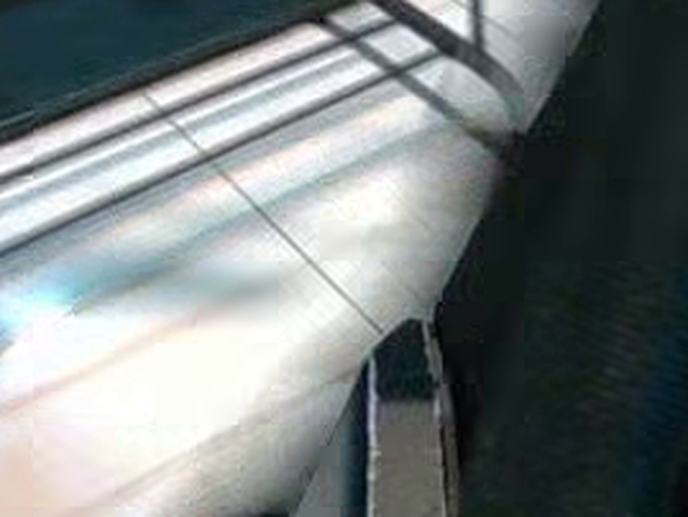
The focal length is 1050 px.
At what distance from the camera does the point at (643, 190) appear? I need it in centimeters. 7.2
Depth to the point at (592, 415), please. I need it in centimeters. 6.8
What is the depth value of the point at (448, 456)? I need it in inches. 3.1
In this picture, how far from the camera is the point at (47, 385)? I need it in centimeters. 114.6
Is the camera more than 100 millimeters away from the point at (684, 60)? Nope.
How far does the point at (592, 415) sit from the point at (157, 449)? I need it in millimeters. 1040
